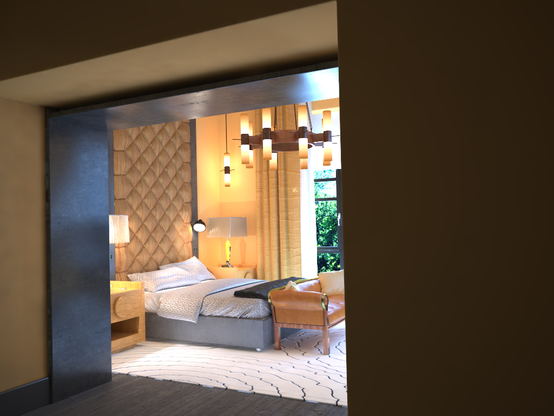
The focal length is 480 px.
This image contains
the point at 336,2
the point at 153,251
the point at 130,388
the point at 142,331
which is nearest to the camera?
the point at 336,2

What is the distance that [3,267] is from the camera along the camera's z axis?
10.7ft

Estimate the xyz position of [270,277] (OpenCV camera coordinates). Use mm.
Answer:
(-95, 903, 7288)

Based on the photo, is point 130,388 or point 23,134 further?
point 130,388

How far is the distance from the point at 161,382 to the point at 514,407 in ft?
9.74

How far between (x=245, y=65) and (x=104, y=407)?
2561 mm

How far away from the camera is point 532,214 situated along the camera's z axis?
1.68 m

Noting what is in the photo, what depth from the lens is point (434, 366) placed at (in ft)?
5.98

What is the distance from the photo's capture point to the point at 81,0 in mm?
2660

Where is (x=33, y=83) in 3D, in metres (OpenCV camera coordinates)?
(-1.53, -0.85, 3.02)

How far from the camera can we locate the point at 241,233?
23.9 ft

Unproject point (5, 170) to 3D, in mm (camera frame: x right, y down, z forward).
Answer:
(-1868, -328, 3296)

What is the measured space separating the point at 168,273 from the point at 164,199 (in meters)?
1.06

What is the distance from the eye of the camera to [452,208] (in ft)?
5.90

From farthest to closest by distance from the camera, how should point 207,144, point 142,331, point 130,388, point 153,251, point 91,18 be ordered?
point 207,144 → point 153,251 → point 142,331 → point 130,388 → point 91,18

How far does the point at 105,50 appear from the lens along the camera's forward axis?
8.46ft

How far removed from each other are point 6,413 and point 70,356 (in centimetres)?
57

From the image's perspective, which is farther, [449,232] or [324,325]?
[324,325]

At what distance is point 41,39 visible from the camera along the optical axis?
2801mm

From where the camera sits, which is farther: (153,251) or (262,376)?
(153,251)

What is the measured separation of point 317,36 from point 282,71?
1.27 ft

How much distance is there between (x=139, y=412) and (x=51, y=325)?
0.93 m

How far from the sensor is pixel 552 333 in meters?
1.65
